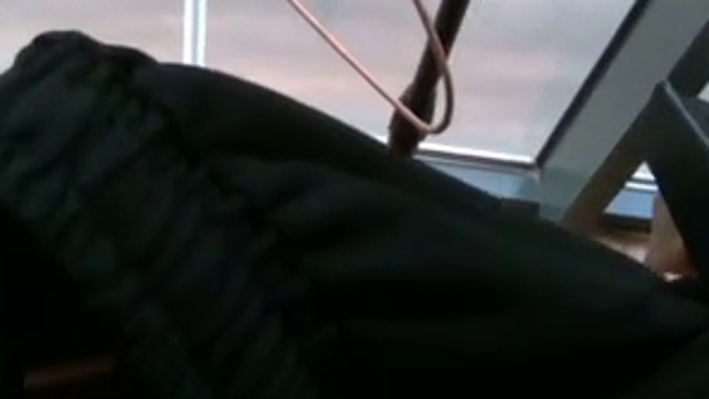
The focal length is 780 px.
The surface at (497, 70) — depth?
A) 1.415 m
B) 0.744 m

A

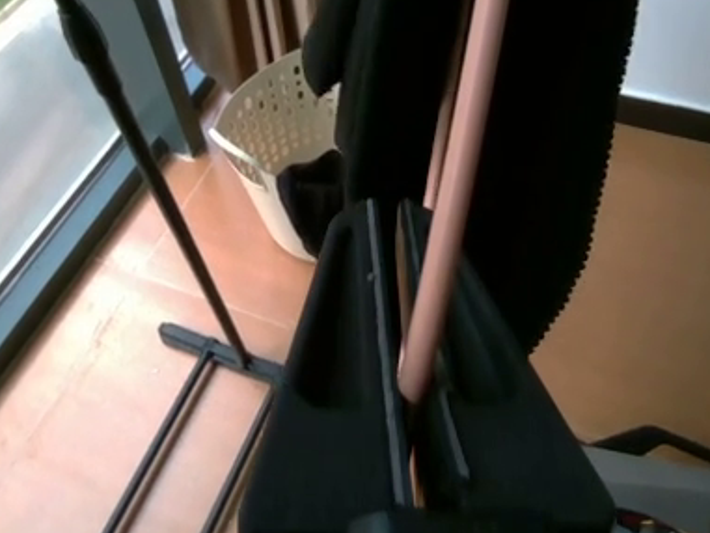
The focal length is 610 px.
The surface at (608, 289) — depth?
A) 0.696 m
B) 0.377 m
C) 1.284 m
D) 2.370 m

C

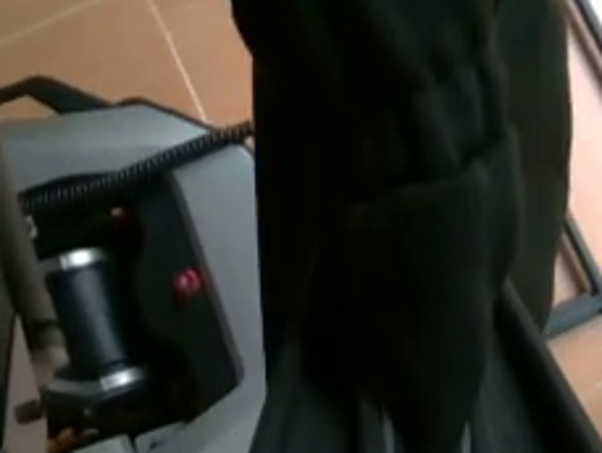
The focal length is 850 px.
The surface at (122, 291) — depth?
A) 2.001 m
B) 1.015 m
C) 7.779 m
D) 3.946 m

B

